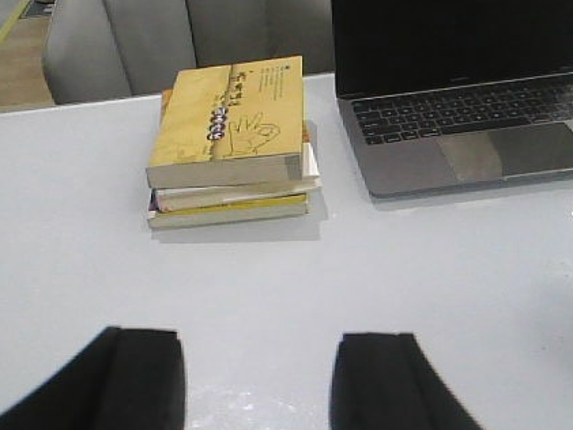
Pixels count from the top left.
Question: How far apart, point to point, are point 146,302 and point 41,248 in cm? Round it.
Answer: 14 cm

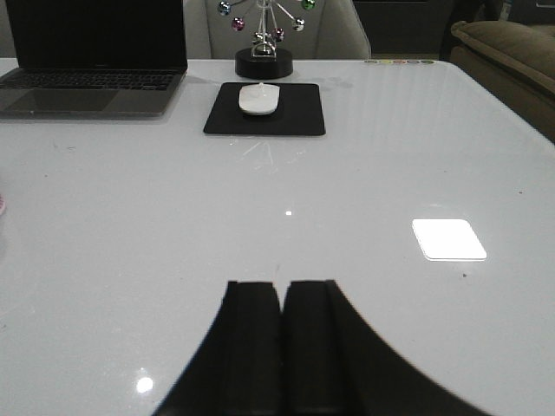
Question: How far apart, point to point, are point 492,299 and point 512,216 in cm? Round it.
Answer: 13 cm

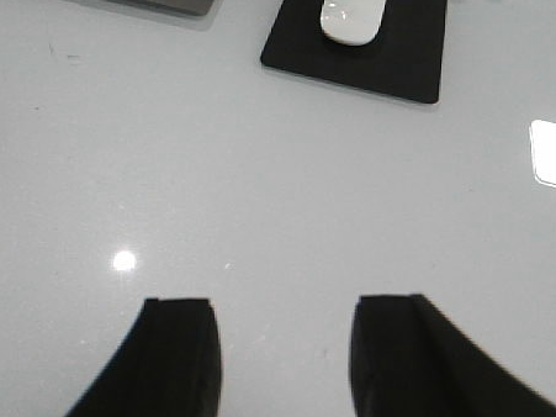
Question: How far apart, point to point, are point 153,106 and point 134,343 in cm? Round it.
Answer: 42 cm

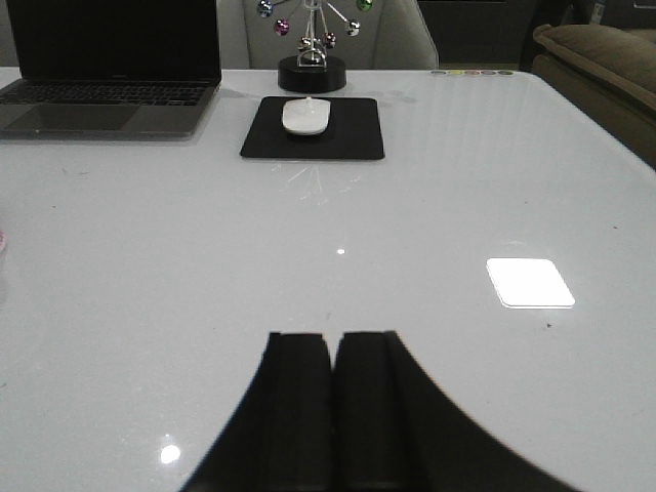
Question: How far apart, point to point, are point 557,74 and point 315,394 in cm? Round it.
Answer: 160 cm

